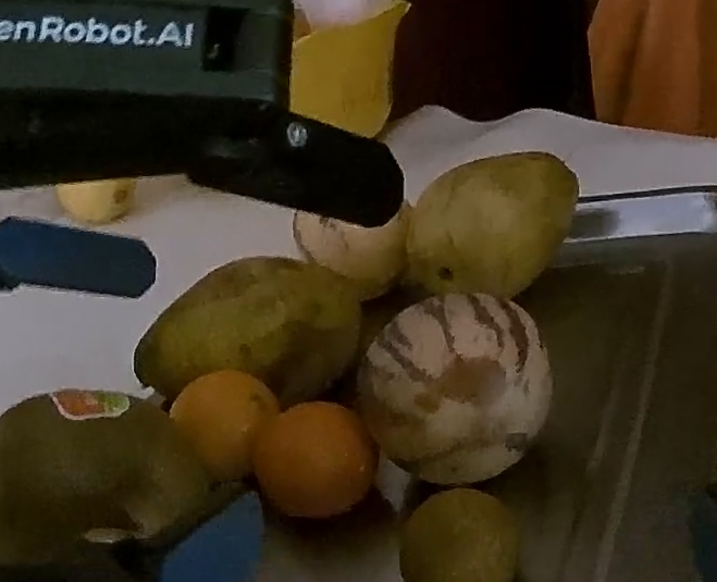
Is the metal tray located at 642,376 set back farther from the camera than the kiwi located at 83,477? Reply YES or NO.
YES.
Range to the point at 65,139? Use inches.
4.9 inches.
Camera-to-point at 7,212 range? Use inches.
20.9 inches.
which is nearer, the small green fruit located at 457,550 or the point at 135,1
The point at 135,1.
Find the real distance, not the image one, between the metal tray located at 642,376 and the small green fruit located at 457,550. Use inches.
4.2 inches.
Tell me whether the point at 593,87 is closer to the camera than the point at 157,153. Reply YES or NO.
NO.
If you measured straight from the point at 7,212 to the point at 135,1 with a ruler, what would you get? Use inches.
18.8 inches.
Which is farther out, the point at 244,26 or the point at 351,569?
The point at 351,569.
